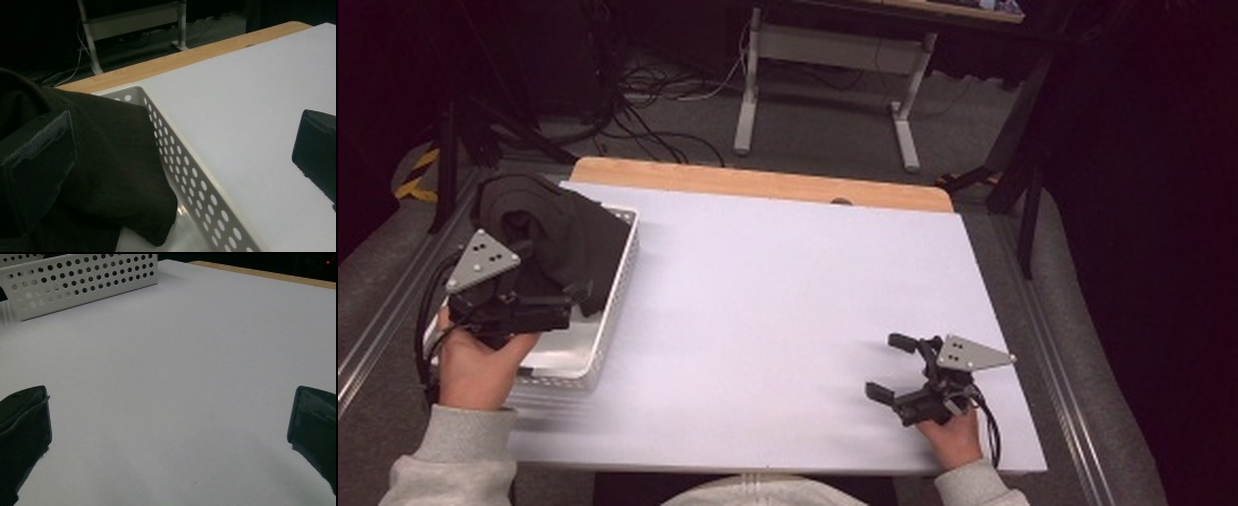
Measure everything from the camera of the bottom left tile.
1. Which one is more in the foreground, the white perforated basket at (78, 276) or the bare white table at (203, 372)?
The bare white table.
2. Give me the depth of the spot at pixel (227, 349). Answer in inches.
Approx. 10.7 in.
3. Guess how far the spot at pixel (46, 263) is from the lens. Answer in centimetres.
Approx. 35.7 cm.
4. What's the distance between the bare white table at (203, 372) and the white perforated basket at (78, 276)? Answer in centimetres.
Approx. 28.5 cm.
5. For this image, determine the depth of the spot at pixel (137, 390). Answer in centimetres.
Approx. 22.3 cm.
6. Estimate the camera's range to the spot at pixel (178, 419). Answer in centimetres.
Approx. 19.3 cm.
